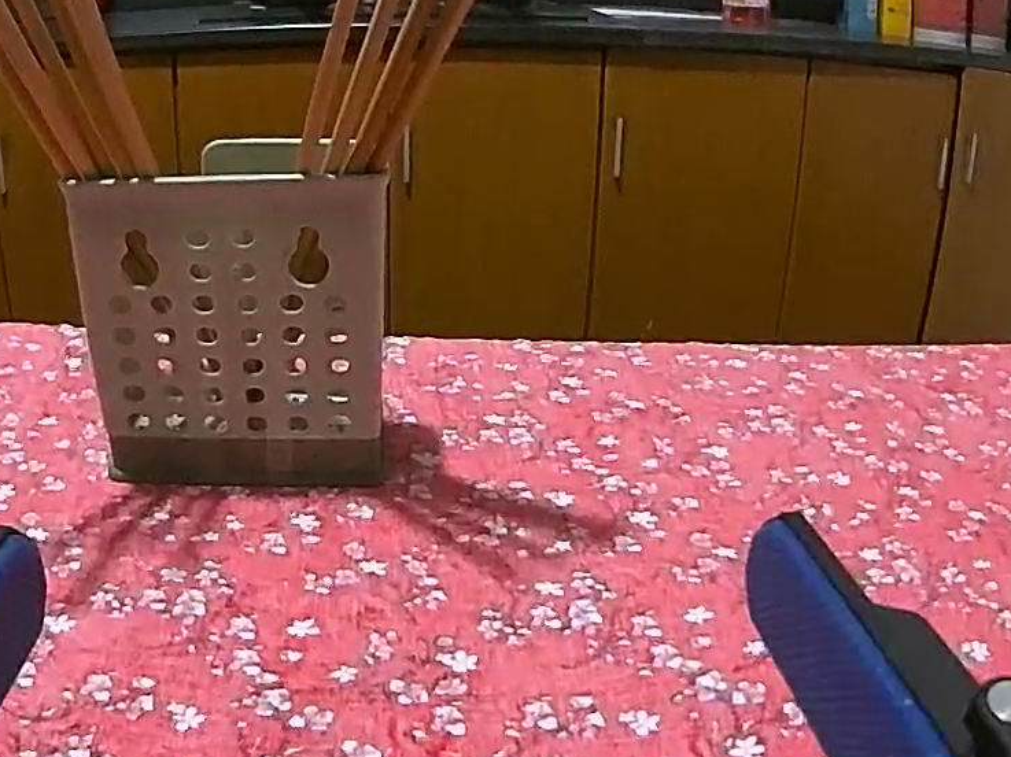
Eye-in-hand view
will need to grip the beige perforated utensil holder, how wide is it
About 5.0in.
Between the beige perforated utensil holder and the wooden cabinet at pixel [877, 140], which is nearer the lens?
The beige perforated utensil holder.
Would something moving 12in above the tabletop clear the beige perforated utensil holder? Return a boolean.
True
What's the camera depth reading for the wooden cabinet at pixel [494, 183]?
About 59.8in.
